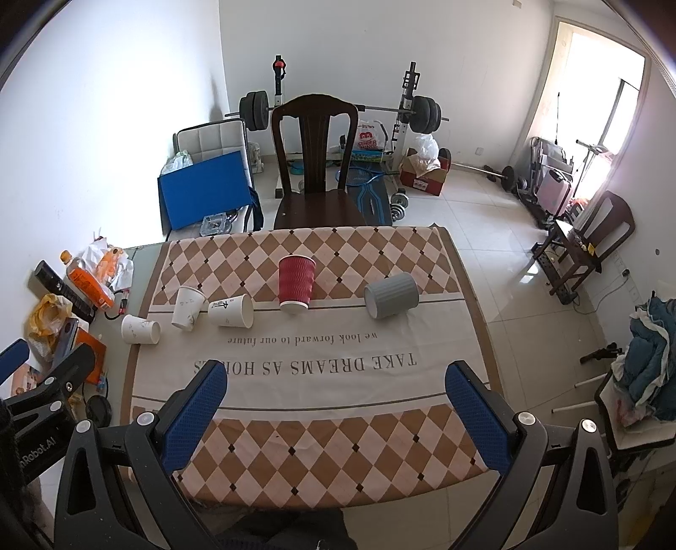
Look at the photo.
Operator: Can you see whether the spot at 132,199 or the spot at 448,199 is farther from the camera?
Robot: the spot at 448,199
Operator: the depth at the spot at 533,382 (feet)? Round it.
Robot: 4 ft
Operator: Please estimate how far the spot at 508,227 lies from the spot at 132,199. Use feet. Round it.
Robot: 9 ft
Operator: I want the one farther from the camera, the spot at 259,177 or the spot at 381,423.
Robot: the spot at 259,177
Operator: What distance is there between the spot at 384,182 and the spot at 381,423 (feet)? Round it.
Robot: 6 ft
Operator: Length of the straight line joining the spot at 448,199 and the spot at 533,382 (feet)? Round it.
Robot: 5 ft
